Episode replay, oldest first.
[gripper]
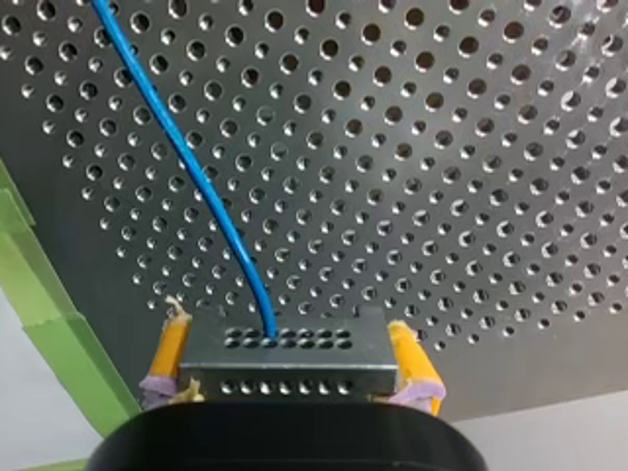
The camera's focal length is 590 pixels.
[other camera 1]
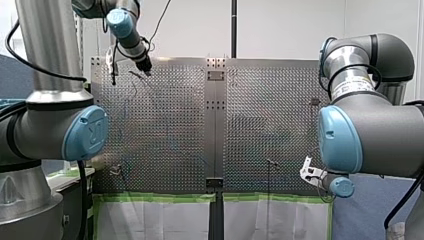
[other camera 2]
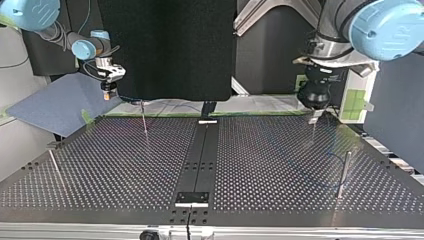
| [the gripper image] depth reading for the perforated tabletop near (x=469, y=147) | 306 mm. |
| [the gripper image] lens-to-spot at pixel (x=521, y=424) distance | 395 mm. |
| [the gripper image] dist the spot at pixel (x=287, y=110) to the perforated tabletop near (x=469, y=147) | 94 mm. |
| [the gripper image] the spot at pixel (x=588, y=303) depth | 346 mm. |
